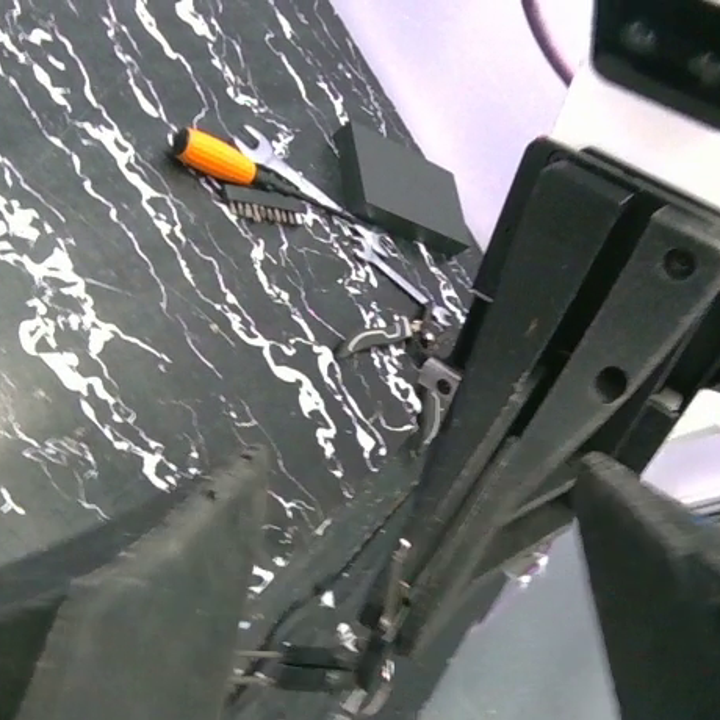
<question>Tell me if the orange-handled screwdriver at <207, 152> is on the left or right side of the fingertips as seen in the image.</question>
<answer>Left</answer>
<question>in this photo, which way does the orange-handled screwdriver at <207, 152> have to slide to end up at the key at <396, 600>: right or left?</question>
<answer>Right</answer>
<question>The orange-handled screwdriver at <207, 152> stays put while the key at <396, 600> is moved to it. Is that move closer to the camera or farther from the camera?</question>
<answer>Farther</answer>
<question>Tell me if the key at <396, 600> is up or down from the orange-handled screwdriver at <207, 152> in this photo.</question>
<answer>Down</answer>
